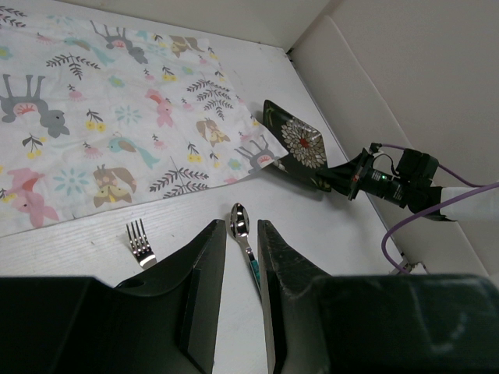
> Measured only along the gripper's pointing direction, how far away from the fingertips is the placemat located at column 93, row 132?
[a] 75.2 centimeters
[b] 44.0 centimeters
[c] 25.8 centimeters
c
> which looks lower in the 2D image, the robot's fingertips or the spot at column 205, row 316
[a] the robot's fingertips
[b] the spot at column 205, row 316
b
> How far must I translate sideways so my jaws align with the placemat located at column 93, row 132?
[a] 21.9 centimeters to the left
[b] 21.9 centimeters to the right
a
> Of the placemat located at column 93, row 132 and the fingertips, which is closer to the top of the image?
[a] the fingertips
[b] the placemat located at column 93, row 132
b
